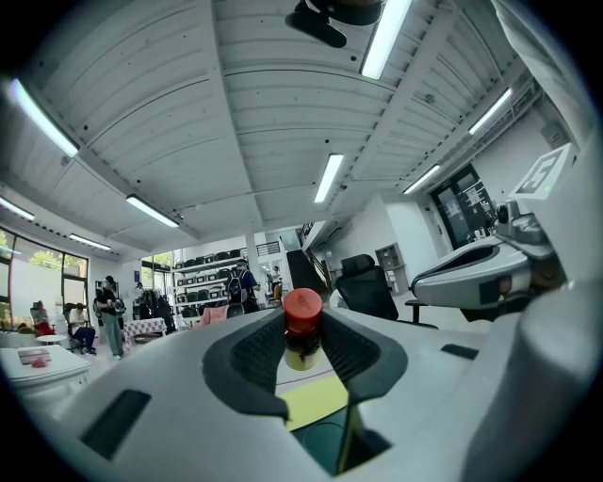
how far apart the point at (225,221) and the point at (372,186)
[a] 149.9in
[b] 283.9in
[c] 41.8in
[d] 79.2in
a
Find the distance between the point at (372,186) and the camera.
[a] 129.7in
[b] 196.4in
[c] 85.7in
a
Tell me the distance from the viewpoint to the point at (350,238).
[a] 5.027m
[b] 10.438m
a
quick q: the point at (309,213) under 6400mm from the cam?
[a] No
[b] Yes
b
